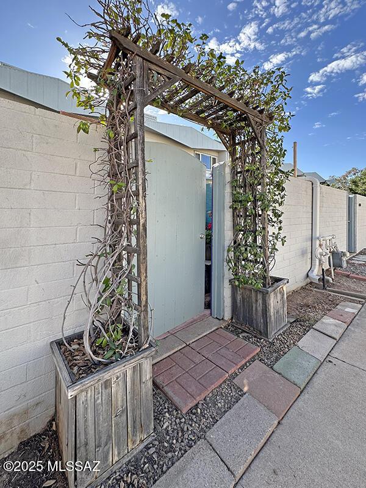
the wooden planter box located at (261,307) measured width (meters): 0.5
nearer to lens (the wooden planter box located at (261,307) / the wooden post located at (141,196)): wooden post
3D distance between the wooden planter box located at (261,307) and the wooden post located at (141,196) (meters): 1.6
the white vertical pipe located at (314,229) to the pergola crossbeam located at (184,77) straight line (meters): 3.4
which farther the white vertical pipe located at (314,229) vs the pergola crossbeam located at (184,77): white vertical pipe
